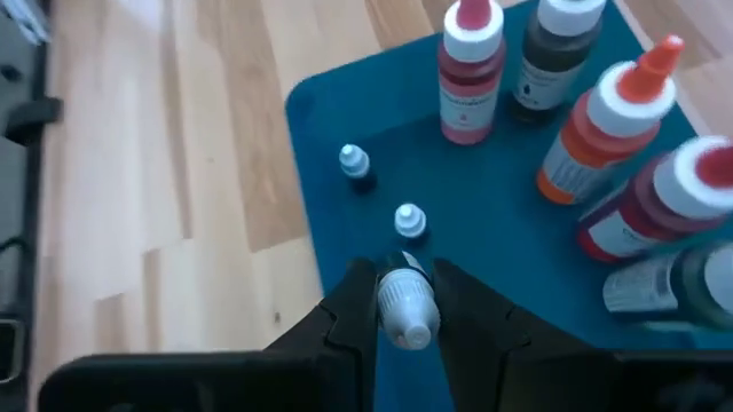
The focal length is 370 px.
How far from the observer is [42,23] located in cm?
38.9

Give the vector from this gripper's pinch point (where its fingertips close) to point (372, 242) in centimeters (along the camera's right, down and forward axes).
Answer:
(-0.7, 0.4, 14.4)

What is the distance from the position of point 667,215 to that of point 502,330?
121 millimetres

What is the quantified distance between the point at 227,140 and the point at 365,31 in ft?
0.476

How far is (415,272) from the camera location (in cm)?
10.2

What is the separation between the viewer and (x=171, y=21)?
1.180 feet

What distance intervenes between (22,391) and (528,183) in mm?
390

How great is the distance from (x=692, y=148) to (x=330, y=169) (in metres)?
0.192

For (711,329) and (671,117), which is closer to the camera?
(711,329)

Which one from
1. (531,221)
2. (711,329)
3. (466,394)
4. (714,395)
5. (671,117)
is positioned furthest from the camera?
(531,221)

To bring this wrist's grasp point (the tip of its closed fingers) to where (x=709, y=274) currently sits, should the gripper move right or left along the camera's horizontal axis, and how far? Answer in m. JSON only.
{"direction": "right", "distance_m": 0.112}

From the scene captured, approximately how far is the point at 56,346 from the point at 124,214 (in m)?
0.108

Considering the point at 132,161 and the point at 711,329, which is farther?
the point at 132,161

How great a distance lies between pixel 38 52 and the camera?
1.263 feet

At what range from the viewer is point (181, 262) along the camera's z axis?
0.912ft

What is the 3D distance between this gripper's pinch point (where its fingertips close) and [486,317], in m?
0.041

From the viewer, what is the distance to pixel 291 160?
284mm

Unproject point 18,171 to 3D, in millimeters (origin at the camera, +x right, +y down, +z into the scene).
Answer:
(-325, -35, 344)

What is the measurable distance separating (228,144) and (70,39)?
0.805 feet

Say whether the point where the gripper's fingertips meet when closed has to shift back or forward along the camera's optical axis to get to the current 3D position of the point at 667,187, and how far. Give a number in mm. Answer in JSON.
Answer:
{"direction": "forward", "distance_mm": 28}

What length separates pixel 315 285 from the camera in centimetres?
25.2

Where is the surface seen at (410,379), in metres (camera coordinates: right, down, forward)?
(0.026, 0.103, 0.223)

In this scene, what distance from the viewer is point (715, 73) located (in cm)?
23.9

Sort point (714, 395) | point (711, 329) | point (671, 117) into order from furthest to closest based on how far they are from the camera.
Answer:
point (671, 117)
point (711, 329)
point (714, 395)

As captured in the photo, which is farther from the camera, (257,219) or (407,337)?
(257,219)

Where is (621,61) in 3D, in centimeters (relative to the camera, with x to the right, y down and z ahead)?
(13.6, -7.9, 19.7)

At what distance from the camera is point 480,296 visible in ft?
0.260
